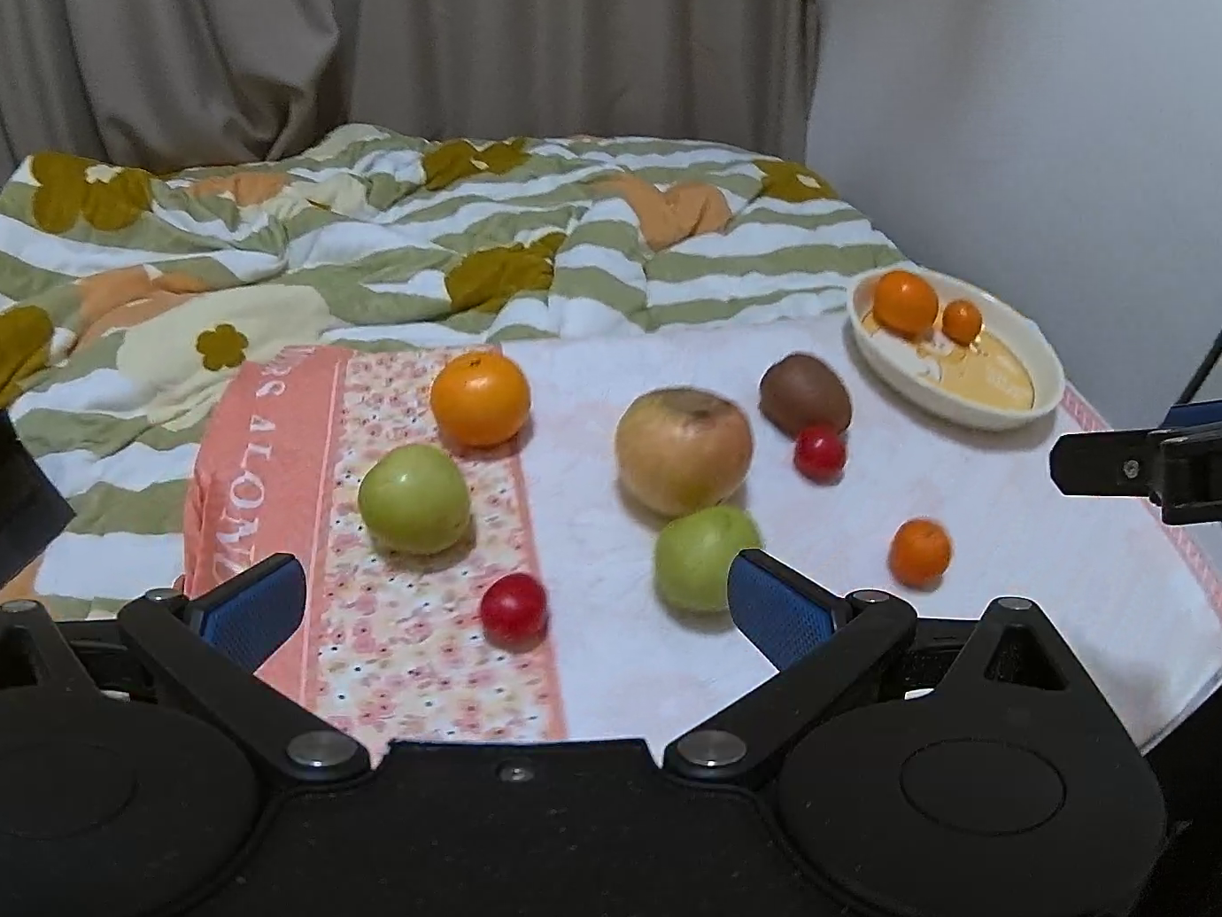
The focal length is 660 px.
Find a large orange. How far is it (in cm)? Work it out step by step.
Position in the image: (476, 392)
Edges: (436, 418), (526, 379)
Apparent size = √((526 − 436)² + (418 − 379)²) = 98 px
Real size ≈ 5.6 cm
Distance from the camera = focal length × real size ÷ apparent size = 660 × 5.6 ÷ 98 = 37.7 cm
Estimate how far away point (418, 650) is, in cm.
29.1
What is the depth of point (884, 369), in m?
0.420
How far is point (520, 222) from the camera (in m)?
1.011
